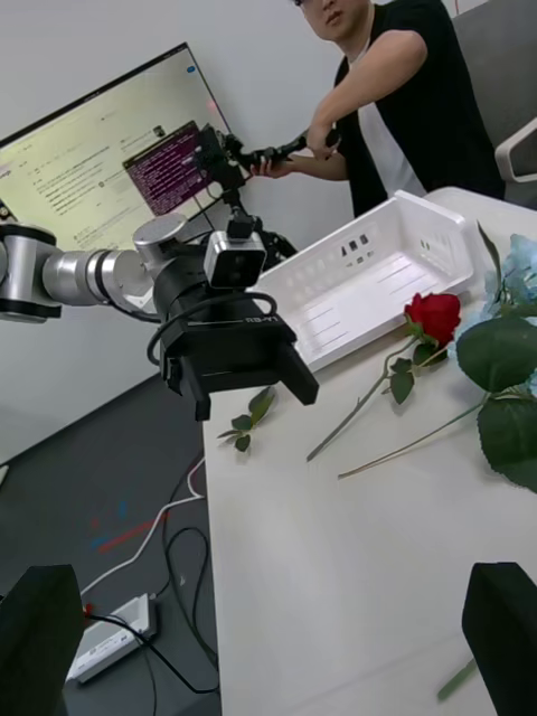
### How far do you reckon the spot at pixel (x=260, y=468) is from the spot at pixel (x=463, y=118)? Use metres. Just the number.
1.05

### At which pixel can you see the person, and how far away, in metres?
(x=392, y=101), 1.12m

